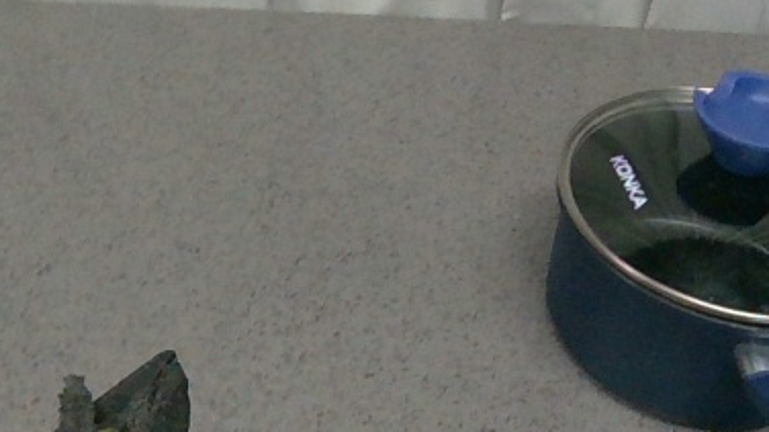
How far should you strafe to line up with the lid seen at (680, 218) (inches)? Answer in JSON. Count right as positive.
=> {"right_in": 3.8}
Check whether the pot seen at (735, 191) sits less than 27 inches away from the jaw tips. Answer in JSON.
=> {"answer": true}
Ignoring left-right and up-down, how far ahead of the fingers along the approach axis is the lid seen at (680, 218) (inches)? Answer in JSON.
=> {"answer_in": 9.6}
